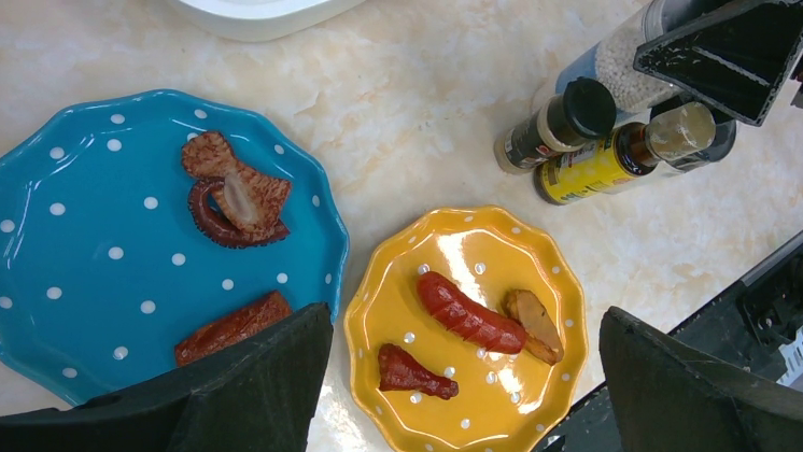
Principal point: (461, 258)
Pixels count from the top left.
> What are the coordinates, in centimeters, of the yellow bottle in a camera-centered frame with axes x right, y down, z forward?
(10.5, -6.6, 30.6)
